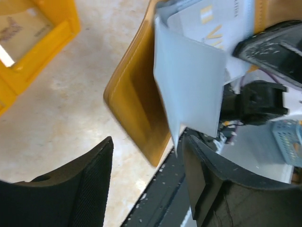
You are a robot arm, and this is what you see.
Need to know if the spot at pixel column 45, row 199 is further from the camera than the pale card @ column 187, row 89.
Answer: nope
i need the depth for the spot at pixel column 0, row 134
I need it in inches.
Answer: about 9.1 inches
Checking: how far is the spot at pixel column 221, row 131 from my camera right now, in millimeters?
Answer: about 521 millimeters
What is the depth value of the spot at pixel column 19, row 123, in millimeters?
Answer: about 244 millimeters
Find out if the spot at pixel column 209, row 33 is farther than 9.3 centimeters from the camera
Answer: yep
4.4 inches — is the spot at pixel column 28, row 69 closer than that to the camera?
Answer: nope
